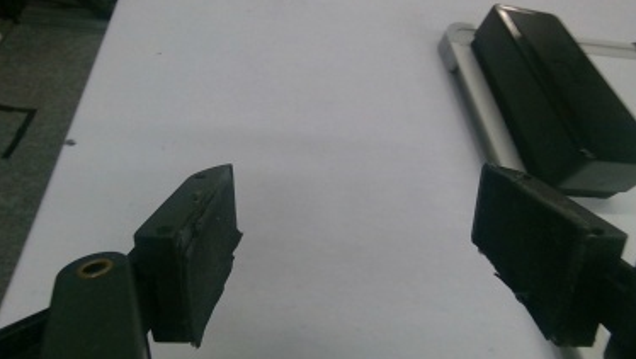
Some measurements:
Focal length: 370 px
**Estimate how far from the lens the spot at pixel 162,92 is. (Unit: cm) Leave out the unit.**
19.6

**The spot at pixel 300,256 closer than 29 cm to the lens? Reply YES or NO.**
YES

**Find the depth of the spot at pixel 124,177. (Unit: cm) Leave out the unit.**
16.5

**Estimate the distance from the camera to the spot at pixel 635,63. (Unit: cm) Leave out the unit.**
28.0

